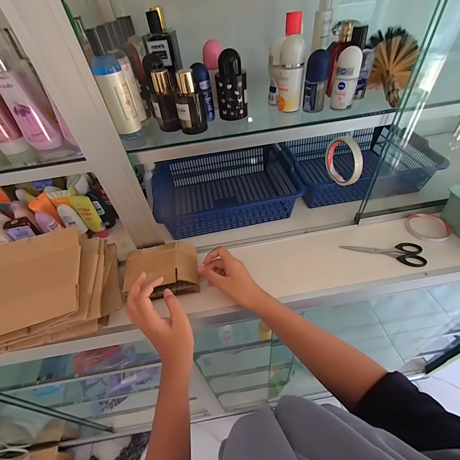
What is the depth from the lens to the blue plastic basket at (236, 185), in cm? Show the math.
Edge pixels: (152, 206), (301, 182)
Physical span parallel to the image plane ≈ 40.8 cm
Span in pixels = √((301 − 152)² + (206 − 182)²) = 151 px
Focal length ≈ 240 px
Depth = focal length × physical span ÷ span in pixels = 240 × 40.8 ÷ 151 = 64.8 cm
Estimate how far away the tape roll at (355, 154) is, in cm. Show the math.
Edge pixels: (344, 135), (344, 186)
Physical span parallel to the image plane ≈ 9.5 cm
Span in pixels = 186 − 135 = 51 px
Depth = focal length × physical span ÷ span in pixels = 240 × 9.5 ÷ 51 = 44.7 cm
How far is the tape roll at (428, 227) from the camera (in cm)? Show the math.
Edge pixels: (405, 222), (451, 232)
Physical span parallel to the image plane ≈ 10.4 cm
Span in pixels = √((451 − 405)² + (232 − 222)²) = 47 px
Depth = focal length × physical span ÷ span in pixels = 240 × 10.4 ÷ 47 = 53.1 cm
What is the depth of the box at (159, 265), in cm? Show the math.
Edge pixels: (123, 278), (200, 278)
Physical span parallel to the image plane ≈ 15.0 cm
Span in pixels = 200 − 123 = 77 px
Depth = focal length × physical span ÷ span in pixels = 240 × 15.0 ÷ 77 = 46.8 cm
